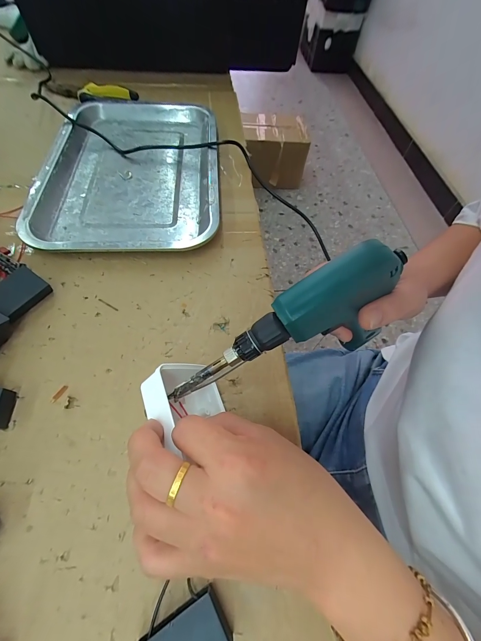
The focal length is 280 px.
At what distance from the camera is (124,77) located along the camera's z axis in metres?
0.522

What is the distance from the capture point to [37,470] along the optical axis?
0.199 m

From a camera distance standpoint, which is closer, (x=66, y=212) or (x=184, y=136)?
(x=66, y=212)

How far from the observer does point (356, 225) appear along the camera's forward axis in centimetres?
160.0

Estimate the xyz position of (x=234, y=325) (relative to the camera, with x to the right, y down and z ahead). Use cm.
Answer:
(-0.6, 0.5, 26.7)

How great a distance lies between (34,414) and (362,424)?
1.061 feet

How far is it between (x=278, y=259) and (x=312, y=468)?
4.288 feet

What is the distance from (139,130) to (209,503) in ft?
1.641

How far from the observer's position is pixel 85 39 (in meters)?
0.585

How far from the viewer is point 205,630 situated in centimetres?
15.1

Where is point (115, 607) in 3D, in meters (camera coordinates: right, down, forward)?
(-0.076, 0.173, 0.167)

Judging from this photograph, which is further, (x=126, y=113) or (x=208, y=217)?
(x=126, y=113)

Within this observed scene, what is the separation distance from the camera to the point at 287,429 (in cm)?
22.2

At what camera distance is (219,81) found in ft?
1.719

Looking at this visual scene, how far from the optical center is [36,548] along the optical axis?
0.178 metres

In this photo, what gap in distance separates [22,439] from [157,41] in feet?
2.442

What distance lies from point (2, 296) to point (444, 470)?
36.4 centimetres

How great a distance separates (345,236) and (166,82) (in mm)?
1259

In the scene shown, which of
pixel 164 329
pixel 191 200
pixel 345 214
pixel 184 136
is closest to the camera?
pixel 164 329

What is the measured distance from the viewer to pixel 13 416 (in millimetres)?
215

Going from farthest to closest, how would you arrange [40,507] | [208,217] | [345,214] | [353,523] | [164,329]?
[345,214], [208,217], [164,329], [40,507], [353,523]

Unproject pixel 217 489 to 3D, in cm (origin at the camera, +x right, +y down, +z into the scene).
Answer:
(-1.0, 7.7, 12.6)

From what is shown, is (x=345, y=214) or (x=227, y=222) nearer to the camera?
(x=227, y=222)
